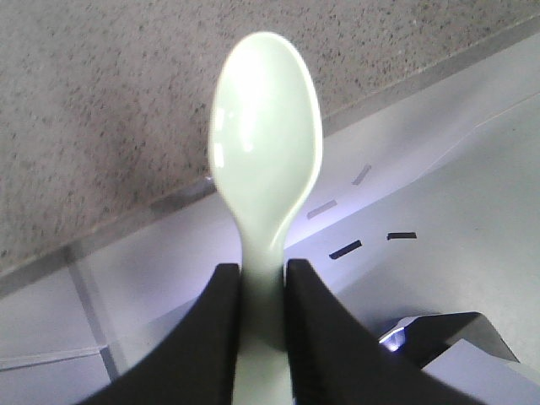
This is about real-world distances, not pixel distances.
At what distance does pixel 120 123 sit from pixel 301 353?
0.792 ft

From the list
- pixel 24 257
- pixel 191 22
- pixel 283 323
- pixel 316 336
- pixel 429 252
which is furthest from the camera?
pixel 429 252

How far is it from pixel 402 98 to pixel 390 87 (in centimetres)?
3.6

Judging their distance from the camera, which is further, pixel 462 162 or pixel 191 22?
pixel 462 162

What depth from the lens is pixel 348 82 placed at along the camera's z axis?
12.15 inches

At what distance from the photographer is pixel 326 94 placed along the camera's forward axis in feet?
1.00

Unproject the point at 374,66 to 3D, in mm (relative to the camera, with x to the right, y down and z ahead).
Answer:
(87, -89, 314)

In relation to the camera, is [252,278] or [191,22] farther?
[191,22]

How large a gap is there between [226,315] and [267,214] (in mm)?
37

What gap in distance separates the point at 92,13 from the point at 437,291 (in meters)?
1.01

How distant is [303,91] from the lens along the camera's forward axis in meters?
0.12

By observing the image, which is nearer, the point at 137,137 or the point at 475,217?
the point at 137,137

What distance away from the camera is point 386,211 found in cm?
111.4

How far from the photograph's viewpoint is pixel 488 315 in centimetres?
105.2

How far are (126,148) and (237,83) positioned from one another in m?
0.19

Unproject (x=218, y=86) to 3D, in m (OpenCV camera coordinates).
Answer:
(-0.011, -0.028, 0.121)

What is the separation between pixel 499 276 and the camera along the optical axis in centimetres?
106.8

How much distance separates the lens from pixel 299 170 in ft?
0.39

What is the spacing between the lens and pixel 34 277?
286 millimetres

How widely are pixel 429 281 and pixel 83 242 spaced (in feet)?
3.22

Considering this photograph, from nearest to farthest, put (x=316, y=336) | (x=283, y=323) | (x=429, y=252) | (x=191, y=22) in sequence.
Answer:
(x=316, y=336), (x=283, y=323), (x=191, y=22), (x=429, y=252)

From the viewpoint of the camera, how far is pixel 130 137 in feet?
0.95

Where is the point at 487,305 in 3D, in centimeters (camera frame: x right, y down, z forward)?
(57.5, 30.2, 105.5)
